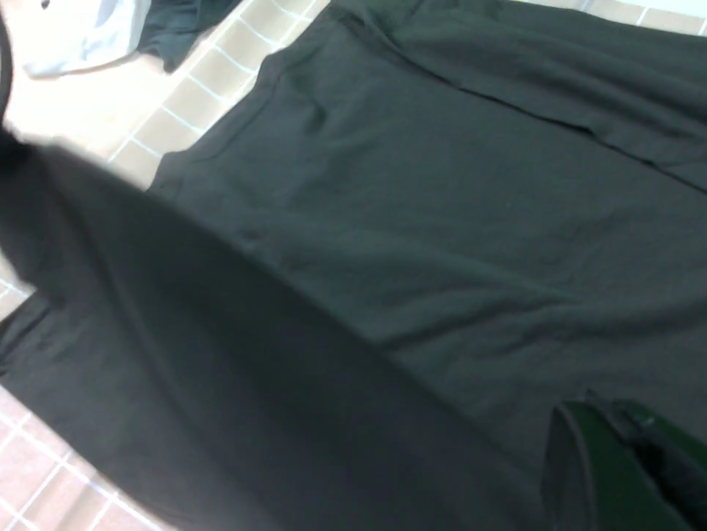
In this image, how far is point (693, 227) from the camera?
426 mm

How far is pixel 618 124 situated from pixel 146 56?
0.466 m

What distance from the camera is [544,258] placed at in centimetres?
43.8

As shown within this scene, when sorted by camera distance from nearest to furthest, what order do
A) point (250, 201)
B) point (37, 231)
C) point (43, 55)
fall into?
1. point (37, 231)
2. point (250, 201)
3. point (43, 55)

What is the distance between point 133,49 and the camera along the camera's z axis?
0.666 meters

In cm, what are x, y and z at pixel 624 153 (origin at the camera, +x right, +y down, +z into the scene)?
(18.8, -7.7, 46.5)

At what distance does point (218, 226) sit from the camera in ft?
1.653

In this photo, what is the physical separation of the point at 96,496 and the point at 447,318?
0.817 ft

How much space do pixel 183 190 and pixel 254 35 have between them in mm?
223

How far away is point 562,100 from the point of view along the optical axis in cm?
49.7

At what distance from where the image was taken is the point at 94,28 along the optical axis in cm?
69.1

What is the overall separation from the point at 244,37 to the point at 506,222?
365 millimetres

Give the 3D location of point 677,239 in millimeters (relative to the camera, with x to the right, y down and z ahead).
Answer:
(205, -16, 424)

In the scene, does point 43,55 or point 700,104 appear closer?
point 700,104

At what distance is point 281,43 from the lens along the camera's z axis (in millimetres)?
662

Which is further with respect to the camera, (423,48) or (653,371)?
(423,48)

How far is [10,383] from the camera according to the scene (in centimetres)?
48.3

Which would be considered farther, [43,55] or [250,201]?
[43,55]

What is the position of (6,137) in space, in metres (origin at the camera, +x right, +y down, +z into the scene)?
(-0.188, -0.069, 0.365)

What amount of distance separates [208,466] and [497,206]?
255 millimetres

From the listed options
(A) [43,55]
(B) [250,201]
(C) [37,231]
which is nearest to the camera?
(C) [37,231]

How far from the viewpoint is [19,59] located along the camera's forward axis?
727mm

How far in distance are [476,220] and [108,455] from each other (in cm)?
29.0
